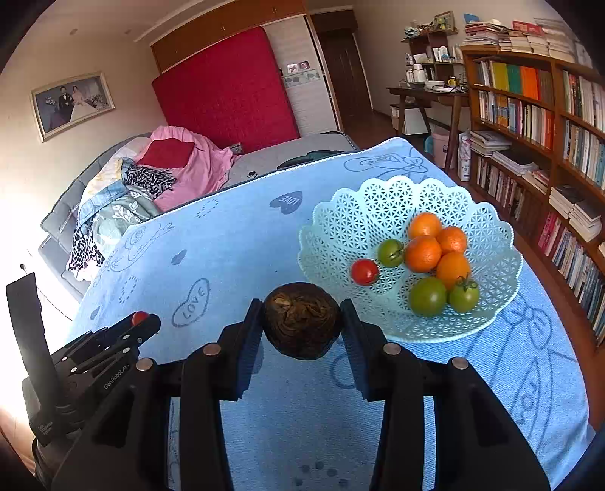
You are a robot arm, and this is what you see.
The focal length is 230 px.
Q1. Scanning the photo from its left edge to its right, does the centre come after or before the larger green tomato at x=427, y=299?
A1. before

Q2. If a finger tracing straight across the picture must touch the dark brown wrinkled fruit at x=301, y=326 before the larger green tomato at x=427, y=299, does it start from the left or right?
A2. left

